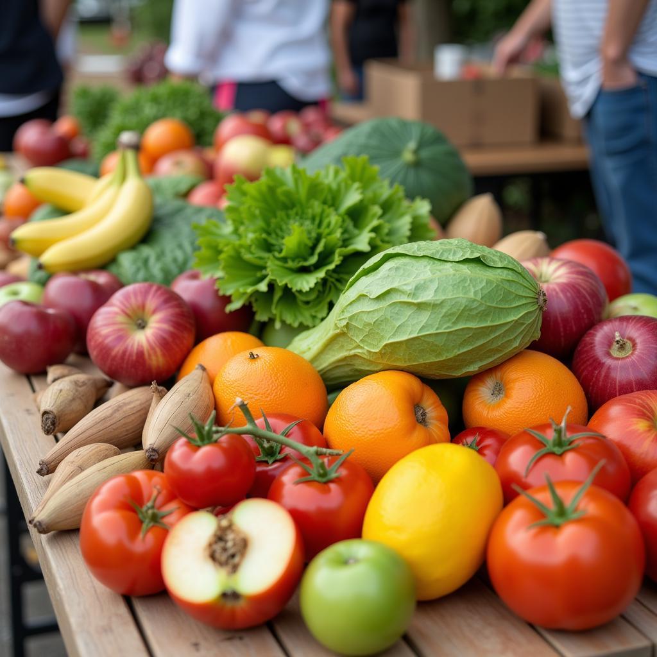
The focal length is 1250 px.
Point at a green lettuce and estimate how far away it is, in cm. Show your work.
Position in the image: (305, 238)
Edge pixels: (205, 273), (426, 200)
Size in pixels = sqrt((426 - 205)**2 + (273 - 200)**2) = 233 px
Real size ~ 19.0 cm
Depth = focal length * real size / size in pixels = 1250 * 19.0 / 233 = 101.9 cm
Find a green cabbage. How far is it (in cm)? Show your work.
Position in the image: (428, 314)
Edge pixels: (288, 348), (542, 290)
Size in pixels = sqrt((542 - 288)**2 + (348 - 290)**2) = 261 px
Real size ~ 18.1 cm
Depth = focal length * real size / size in pixels = 1250 * 18.1 / 261 = 86.7 cm
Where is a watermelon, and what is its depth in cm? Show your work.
Position in the image: (405, 161)
Edge pixels: (337, 137), (472, 185)
Size in pixels = sqrt((472 - 337)**2 + (185 - 137)**2) = 143 px
Real size ~ 14.5 cm
Depth = focal length * real size / size in pixels = 1250 * 14.5 / 143 = 126.7 cm
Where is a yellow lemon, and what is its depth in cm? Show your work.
Position in the image: (436, 515)
Edge pixels: (425, 599), (445, 443)
Size in pixels = sqrt((445 - 425)**2 + (599 - 443)**2) = 157 px
Real size ~ 9.6 cm
Depth = focal length * real size / size in pixels = 1250 * 9.6 / 157 = 76.4 cm
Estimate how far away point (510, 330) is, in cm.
85.8
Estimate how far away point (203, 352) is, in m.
0.960
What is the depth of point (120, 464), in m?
0.843
